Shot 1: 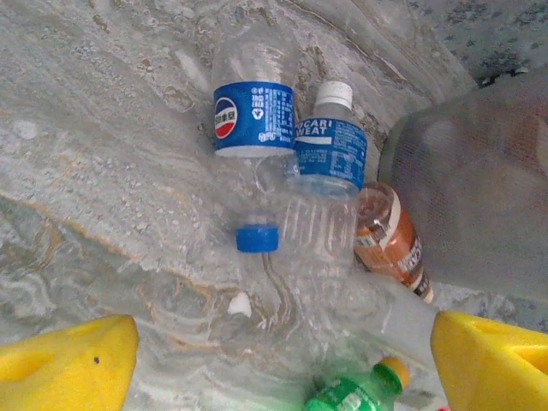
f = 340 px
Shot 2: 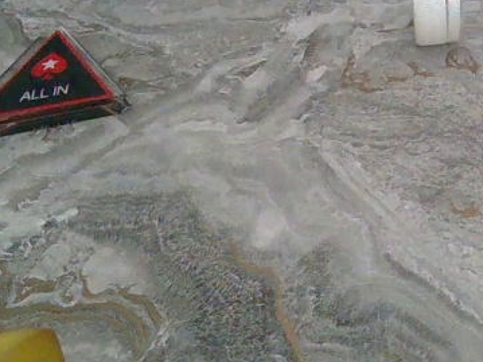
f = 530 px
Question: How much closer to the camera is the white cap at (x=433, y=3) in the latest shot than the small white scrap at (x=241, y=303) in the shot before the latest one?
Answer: 5.6 cm

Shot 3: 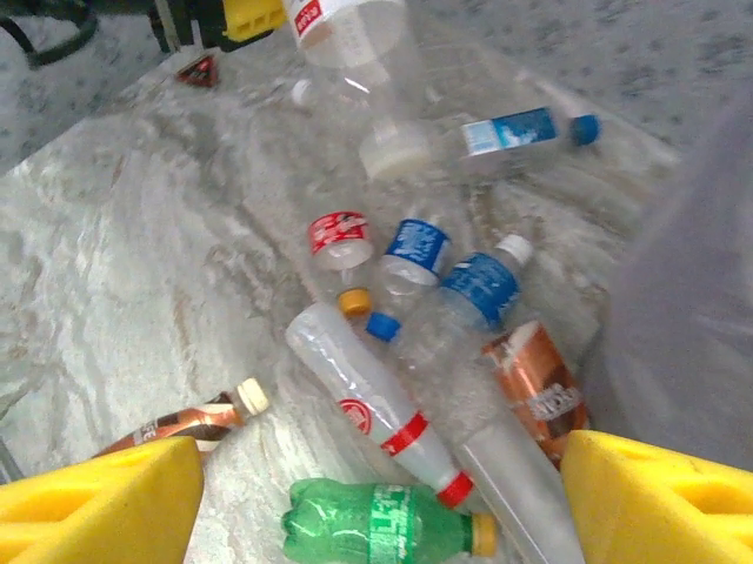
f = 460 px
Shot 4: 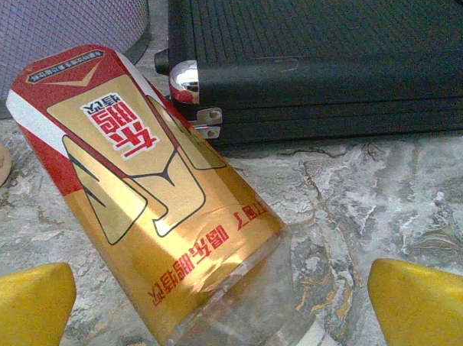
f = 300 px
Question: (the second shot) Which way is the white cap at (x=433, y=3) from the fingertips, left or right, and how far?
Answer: Right by 4.3 cm

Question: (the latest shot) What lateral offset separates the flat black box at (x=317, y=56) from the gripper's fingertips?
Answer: Right by 5.2 cm

